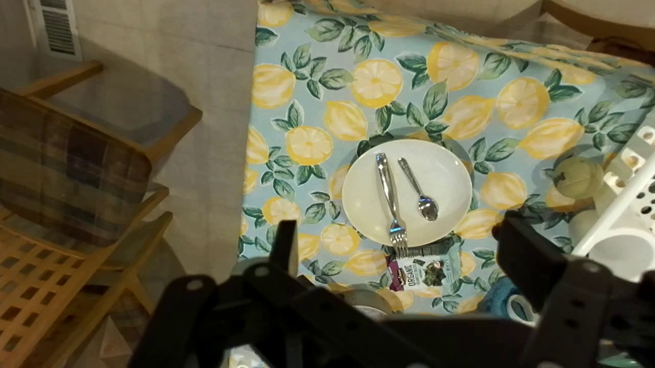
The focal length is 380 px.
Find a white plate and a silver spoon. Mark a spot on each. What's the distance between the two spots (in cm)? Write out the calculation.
White plate: pixel (437, 166), depth ≈ 63.0 cm
Silver spoon: pixel (428, 207), depth ≈ 65.9 cm
Offset across the image ≈ 7.1 cm
Depth offset = 65.9 − 63.0 = 2.9 cm
Total distance = √(offset across the image² + depth offset²) = √(7.1² + 2.9²) = 7.7 cm
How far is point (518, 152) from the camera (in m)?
0.615
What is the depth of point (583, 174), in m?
0.560
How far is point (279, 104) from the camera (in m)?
0.603
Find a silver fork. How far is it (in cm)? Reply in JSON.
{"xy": [396, 229], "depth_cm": 68.0}
